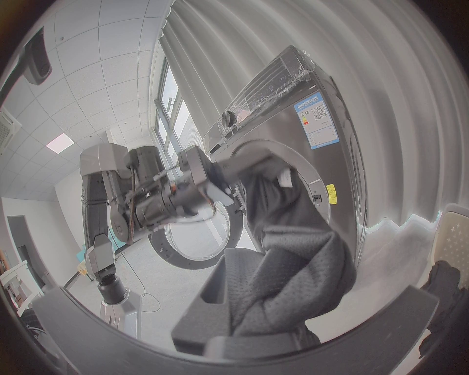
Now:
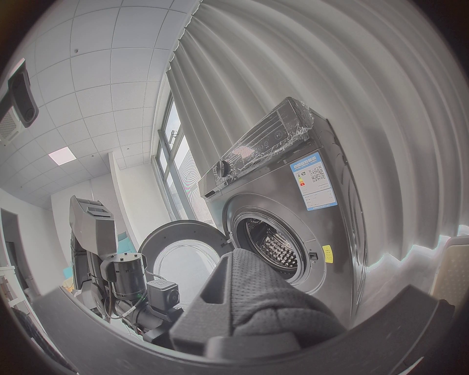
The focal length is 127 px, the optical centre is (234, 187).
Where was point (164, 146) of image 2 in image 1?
[162, 115]
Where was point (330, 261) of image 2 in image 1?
[334, 201]
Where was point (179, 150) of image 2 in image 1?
[179, 117]
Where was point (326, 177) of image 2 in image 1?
[328, 115]
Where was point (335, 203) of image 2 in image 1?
[337, 140]
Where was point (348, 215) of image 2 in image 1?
[350, 154]
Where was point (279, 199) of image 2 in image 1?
[284, 140]
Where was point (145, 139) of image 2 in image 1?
[142, 111]
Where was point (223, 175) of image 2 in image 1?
[228, 125]
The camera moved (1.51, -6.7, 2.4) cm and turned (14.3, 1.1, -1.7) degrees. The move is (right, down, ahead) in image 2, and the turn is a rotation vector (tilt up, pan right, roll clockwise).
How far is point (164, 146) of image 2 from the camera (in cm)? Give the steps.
In image 1: (162, 115)
Lens distortion: too large to triangulate
Depth ≈ 273.4 cm
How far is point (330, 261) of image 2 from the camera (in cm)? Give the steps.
In image 1: (334, 201)
Lens distortion: too large to triangulate
Depth ≈ 23.0 cm
